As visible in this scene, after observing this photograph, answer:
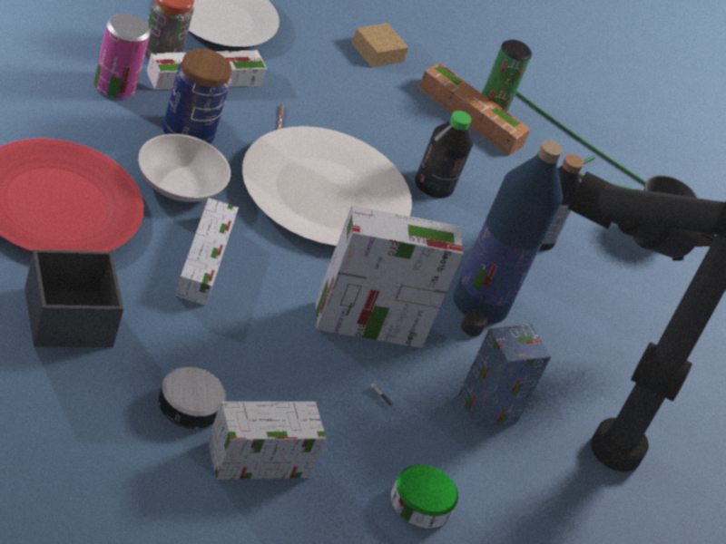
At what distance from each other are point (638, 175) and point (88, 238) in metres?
0.985

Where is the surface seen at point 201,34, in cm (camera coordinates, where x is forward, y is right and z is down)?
(299.8, -26.3, -38.9)

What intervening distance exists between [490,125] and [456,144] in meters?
0.208

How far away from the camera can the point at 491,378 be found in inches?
98.53

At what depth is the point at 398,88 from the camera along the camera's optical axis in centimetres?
306.5

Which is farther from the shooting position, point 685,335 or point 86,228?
point 86,228

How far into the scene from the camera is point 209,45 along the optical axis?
300.3 centimetres

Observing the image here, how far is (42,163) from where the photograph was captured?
2.679 m

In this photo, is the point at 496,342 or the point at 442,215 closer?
the point at 496,342

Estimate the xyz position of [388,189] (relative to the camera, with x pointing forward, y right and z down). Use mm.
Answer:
(2850, 40, -129)

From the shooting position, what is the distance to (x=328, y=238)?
272.4cm

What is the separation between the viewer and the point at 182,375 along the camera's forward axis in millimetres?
2419

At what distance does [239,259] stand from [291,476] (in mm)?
402

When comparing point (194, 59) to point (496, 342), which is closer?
point (496, 342)

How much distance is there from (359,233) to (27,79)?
2.162 ft

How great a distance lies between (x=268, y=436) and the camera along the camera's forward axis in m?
2.323

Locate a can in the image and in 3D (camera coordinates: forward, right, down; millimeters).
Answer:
[424, 496], at (2386, 80, 292)

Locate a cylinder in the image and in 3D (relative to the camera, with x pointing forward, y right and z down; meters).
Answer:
[474, 323], at (2.668, 0.162, 0.075)

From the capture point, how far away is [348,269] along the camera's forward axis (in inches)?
99.24
